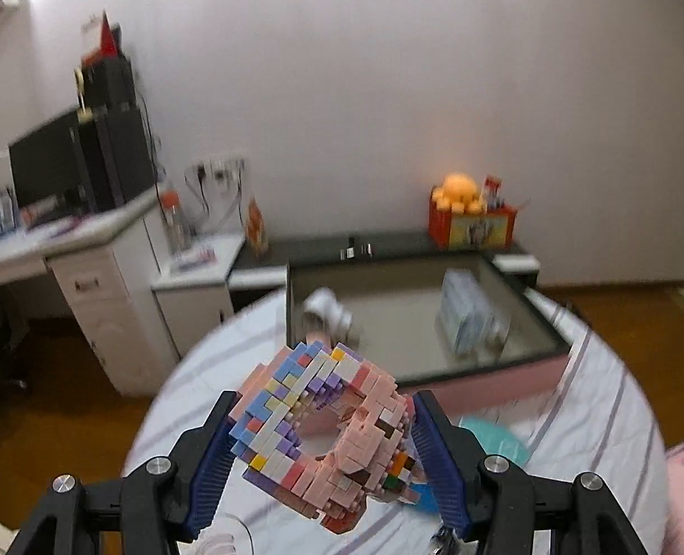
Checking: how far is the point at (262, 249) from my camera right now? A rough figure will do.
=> It's about 1.3 m away.
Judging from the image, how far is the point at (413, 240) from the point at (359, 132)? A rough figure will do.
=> approx 0.5 m
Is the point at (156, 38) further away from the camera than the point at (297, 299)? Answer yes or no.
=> Yes
